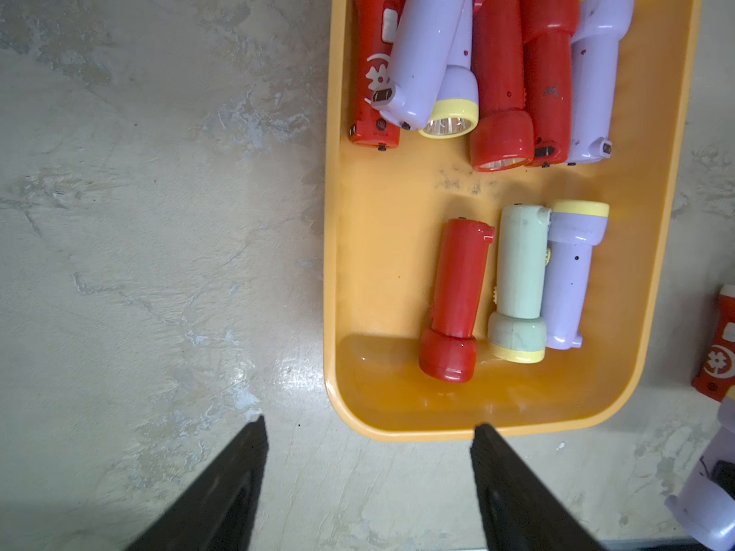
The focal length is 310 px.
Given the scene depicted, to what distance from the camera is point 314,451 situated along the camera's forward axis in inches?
10.90

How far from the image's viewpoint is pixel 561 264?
0.829ft

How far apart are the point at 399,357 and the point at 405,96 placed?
19.1 cm

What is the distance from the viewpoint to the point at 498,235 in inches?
10.73

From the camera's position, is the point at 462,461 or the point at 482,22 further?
the point at 462,461

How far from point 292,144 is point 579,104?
0.228 meters

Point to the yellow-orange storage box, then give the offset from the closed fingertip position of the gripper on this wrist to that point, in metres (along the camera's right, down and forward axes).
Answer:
[389,286], offset (0.017, -0.040, 0.169)

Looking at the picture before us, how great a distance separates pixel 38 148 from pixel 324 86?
203 millimetres

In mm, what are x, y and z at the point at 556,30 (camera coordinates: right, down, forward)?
(138, -168, 219)

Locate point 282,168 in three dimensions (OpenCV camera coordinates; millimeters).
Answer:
(-66, -79, 242)

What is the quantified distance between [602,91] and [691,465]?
15.85 inches

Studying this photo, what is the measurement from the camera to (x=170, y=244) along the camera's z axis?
0.777ft

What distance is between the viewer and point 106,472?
253 millimetres

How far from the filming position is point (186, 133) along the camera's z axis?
8.98 inches

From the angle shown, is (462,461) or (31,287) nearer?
(31,287)

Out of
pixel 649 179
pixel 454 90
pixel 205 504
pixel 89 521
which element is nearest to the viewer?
pixel 205 504

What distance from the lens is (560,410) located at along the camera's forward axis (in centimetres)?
24.9

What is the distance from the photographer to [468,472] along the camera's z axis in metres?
0.304
